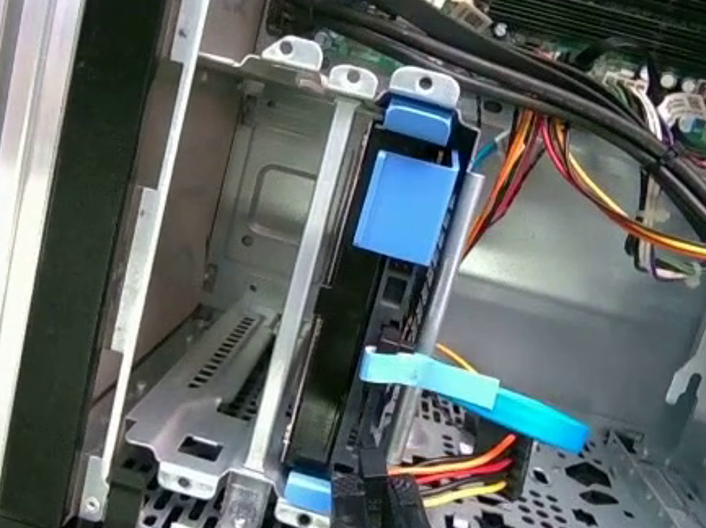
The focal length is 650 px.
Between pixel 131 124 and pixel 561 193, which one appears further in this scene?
pixel 561 193

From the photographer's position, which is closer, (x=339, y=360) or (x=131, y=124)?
(x=131, y=124)

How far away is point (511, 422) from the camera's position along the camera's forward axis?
0.548 ft

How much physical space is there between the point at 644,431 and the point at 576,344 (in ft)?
0.191

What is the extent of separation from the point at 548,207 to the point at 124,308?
223mm

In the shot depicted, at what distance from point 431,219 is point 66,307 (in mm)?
95

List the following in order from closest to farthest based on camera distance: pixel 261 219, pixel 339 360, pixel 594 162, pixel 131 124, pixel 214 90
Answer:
pixel 131 124 < pixel 339 360 < pixel 214 90 < pixel 594 162 < pixel 261 219

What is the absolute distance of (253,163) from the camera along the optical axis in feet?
1.055

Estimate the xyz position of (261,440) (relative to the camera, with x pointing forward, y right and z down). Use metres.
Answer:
(0.185, -0.026, 0.050)

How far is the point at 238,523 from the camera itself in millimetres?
187

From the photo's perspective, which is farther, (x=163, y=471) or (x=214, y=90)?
(x=214, y=90)

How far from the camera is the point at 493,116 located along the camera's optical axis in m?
0.279

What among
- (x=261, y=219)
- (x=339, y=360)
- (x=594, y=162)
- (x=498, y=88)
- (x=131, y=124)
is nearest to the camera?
(x=131, y=124)

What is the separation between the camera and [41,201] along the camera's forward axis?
33.7 centimetres

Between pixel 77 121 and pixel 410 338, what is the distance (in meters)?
0.103

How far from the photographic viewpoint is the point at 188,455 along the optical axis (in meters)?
0.192

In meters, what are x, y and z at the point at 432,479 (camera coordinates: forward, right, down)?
(0.170, 0.021, 0.056)

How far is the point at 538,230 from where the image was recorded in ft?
1.059

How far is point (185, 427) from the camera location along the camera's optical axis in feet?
0.671

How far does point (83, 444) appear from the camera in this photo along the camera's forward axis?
173 mm

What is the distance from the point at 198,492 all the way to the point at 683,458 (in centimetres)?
24.4

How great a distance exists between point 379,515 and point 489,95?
0.147 meters

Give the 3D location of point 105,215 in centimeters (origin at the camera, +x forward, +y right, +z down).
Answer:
(15.5, -6.0, -1.2)
